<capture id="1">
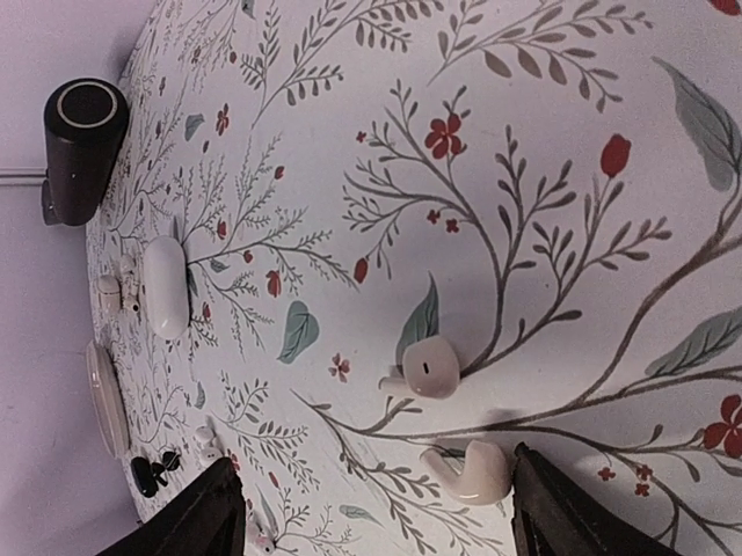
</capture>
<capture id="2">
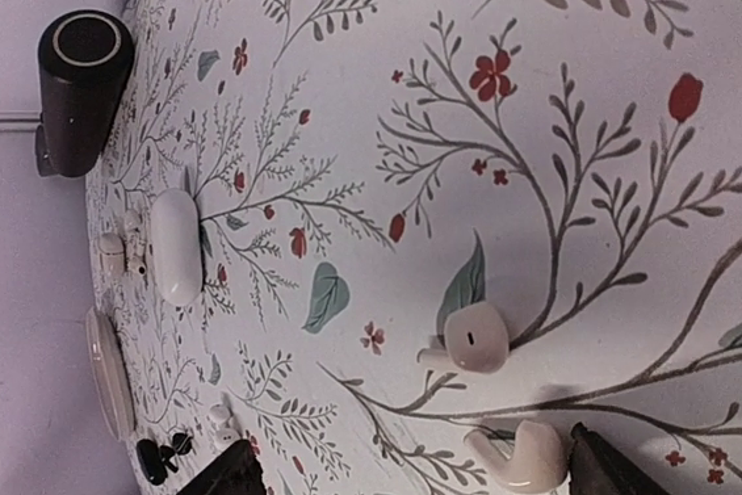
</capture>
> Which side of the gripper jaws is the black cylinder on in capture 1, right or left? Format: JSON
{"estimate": "left"}
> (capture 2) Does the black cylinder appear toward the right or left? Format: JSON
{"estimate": "left"}
